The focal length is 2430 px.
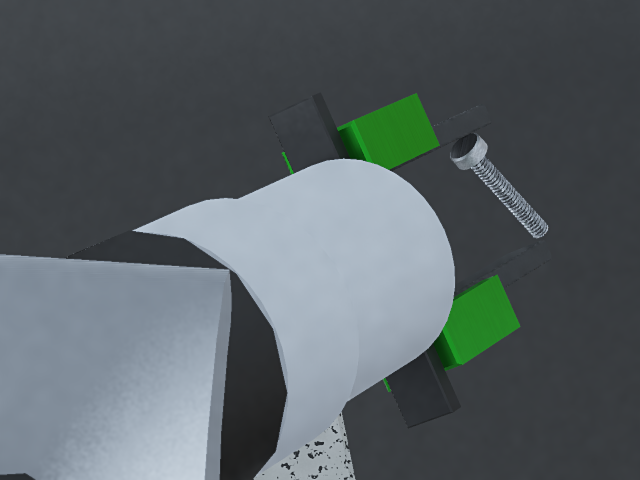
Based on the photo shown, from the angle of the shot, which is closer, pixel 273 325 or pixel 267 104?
pixel 273 325

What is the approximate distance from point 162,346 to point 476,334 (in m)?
0.20

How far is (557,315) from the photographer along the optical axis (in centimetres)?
177.8

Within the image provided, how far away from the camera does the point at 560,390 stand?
1.75 m

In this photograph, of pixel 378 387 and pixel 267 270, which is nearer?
pixel 267 270

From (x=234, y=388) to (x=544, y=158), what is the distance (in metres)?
1.31

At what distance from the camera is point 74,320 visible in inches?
19.94

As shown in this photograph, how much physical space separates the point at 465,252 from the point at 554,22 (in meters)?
0.23

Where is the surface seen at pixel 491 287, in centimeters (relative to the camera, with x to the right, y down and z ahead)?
(5.0, 1.4, 70.7)

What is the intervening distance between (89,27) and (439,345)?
125.4 cm

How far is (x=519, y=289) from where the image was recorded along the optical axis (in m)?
1.79

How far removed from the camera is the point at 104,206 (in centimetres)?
181.6

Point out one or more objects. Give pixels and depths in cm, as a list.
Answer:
- bolt (475, 159): 74.6 cm

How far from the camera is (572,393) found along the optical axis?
1.75 metres

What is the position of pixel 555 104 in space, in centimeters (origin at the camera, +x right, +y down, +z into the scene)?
(18.2, -10.5, 187.5)

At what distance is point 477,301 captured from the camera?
69.8cm

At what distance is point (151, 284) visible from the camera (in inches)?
20.43

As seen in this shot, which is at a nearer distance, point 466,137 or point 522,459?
point 466,137
